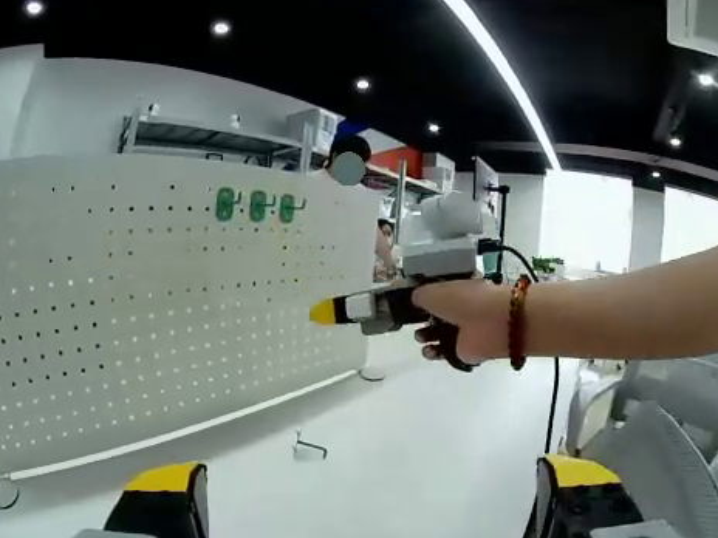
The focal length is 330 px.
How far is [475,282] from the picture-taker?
0.250 meters

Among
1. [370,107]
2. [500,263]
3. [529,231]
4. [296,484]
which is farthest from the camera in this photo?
[529,231]

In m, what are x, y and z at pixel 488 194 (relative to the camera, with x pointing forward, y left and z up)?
(2.144, -0.898, 0.548)

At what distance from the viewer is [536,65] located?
252.4cm

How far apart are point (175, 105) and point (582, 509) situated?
10.542 feet

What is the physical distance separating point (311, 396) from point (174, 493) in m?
0.496

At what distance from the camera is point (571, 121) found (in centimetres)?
345.5

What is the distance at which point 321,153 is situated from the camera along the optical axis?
2.942 meters

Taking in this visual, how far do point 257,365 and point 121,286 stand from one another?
243 millimetres

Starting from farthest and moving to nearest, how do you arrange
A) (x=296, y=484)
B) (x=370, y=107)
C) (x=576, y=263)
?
(x=576, y=263) > (x=370, y=107) > (x=296, y=484)

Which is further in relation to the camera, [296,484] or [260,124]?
[260,124]

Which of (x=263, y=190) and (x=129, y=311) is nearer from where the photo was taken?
(x=129, y=311)

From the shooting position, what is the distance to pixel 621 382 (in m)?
0.767

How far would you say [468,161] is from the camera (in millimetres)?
5451

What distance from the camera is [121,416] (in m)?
0.304

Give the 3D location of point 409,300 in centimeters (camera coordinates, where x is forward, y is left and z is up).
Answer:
(27.9, -4.3, -2.7)

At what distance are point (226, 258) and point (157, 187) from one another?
137 mm

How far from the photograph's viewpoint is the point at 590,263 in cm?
452.8

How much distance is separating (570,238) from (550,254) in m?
0.469

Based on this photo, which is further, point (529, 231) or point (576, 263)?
point (529, 231)

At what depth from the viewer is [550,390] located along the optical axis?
1.915 feet

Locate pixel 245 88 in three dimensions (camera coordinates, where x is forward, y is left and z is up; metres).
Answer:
(2.833, 1.143, 1.866)

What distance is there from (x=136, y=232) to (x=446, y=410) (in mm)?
536
